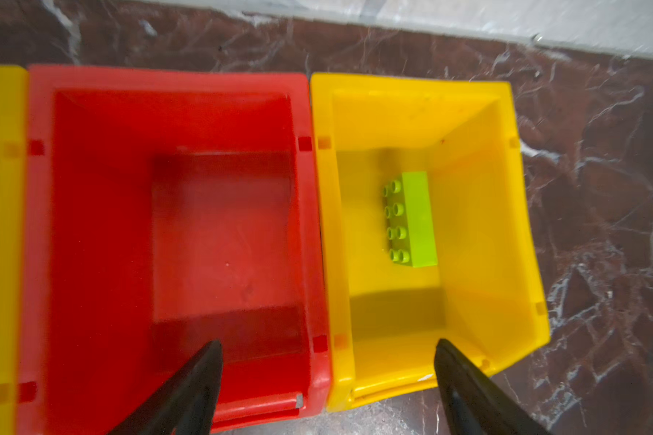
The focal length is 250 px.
Where do I need to move, side to side and up and down, to be pointing at the lime green lego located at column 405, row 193?
A. left: 5.8 cm and up: 2.2 cm B. left: 5.8 cm and down: 2.2 cm C. right: 5.8 cm and down: 2.2 cm D. right: 5.8 cm and up: 2.2 cm
D. right: 5.8 cm and up: 2.2 cm

Can you see if the red container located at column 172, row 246 is left of the fingertips?
A. No B. Yes
B. Yes

How far must the jaws travel forward to reach the level of the lime green lego?
A. 21.8 cm B. 46.5 cm C. 10.2 cm
C. 10.2 cm

